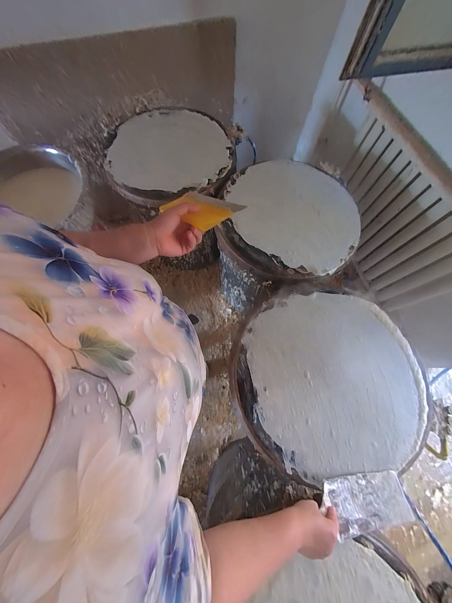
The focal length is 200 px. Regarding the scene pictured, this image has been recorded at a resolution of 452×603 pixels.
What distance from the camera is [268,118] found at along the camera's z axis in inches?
58.31

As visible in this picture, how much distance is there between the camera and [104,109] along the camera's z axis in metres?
1.223

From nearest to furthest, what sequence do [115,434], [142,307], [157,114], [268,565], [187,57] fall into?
1. [115,434]
2. [142,307]
3. [268,565]
4. [157,114]
5. [187,57]

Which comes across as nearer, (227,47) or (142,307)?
(142,307)

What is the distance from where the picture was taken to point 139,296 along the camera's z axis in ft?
0.922

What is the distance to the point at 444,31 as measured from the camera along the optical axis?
0.519 meters

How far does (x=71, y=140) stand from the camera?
1254 mm

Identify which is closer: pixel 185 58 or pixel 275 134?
pixel 185 58

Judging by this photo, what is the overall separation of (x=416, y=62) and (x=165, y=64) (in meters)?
1.288

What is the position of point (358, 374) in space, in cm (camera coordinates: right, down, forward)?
(39.1, 21.5, 60.2)

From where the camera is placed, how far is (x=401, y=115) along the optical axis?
804 millimetres

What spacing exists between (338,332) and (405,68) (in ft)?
2.538

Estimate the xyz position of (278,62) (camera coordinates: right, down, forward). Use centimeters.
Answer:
(27.2, -122.8, 105.0)

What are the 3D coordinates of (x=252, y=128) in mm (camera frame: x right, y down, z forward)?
(205, -1335, 1578)

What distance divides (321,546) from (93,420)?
508 millimetres

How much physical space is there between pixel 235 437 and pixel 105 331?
1233 millimetres

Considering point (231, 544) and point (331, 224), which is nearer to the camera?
point (231, 544)

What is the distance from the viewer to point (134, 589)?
0.511 ft

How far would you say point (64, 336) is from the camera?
179 mm

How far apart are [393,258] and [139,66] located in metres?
1.772

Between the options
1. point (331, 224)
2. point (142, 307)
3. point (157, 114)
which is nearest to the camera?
point (142, 307)

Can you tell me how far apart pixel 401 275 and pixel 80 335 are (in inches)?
55.82

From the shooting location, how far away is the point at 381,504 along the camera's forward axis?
1.644ft
